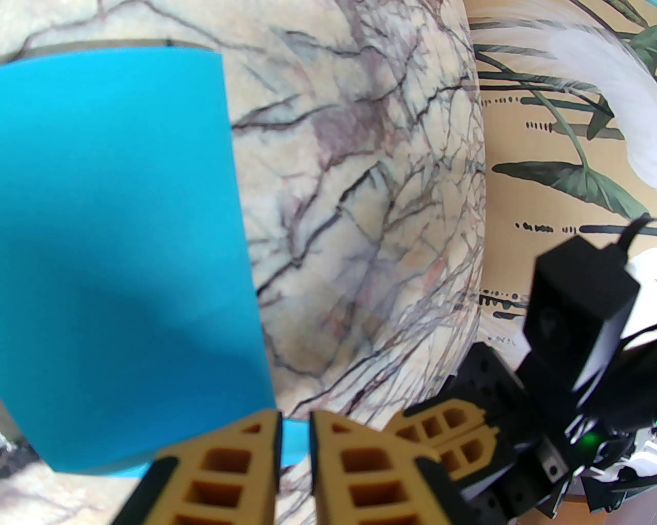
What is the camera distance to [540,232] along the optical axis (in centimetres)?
51.2

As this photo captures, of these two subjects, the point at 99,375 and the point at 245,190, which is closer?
the point at 99,375

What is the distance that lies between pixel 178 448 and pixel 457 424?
0.123 m

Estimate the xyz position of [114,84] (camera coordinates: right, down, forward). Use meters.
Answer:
(-0.052, -0.048, 0.077)

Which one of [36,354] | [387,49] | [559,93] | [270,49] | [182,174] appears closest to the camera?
[36,354]

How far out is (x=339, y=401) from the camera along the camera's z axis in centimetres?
20.1

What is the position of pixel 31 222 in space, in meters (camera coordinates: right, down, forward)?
(-0.068, -0.008, 0.066)

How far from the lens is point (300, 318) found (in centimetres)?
15.8

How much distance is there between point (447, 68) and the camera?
0.308 meters

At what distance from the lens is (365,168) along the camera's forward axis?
186 mm

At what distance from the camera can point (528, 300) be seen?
110mm

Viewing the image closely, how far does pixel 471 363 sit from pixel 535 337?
0.058 meters

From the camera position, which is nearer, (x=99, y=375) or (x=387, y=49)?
(x=99, y=375)

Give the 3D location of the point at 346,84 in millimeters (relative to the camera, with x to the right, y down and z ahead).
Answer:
(26, -89, 164)

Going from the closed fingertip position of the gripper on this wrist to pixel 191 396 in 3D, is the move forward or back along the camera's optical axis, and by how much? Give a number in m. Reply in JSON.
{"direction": "forward", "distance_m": 0.021}

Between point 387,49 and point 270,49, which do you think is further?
point 387,49

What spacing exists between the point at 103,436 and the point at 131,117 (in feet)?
0.329

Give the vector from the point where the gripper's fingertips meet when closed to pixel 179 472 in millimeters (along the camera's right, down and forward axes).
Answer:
(-19, -1, -36)

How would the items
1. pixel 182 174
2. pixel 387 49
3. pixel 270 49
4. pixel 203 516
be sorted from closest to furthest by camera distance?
pixel 203 516, pixel 182 174, pixel 270 49, pixel 387 49

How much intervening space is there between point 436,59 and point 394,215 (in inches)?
7.52

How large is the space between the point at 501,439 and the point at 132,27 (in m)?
0.204

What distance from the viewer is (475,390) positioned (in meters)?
0.136

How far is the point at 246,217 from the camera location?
0.125 metres

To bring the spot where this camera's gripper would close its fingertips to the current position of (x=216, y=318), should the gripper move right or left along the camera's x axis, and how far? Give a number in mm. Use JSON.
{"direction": "left", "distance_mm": 24}

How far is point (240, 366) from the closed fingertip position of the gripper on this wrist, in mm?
43

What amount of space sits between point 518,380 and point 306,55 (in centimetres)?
19.1

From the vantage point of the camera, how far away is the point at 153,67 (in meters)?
0.084
